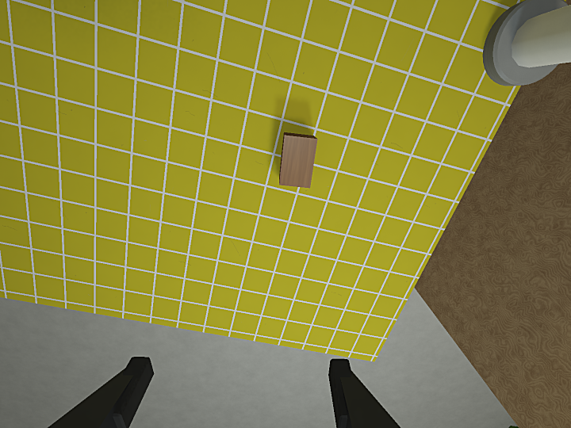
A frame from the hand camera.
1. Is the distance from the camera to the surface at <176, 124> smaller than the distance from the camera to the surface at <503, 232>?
Yes
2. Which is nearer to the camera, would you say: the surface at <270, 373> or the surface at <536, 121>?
surface at <536, 121>
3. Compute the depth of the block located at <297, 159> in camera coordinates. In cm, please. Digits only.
33.5
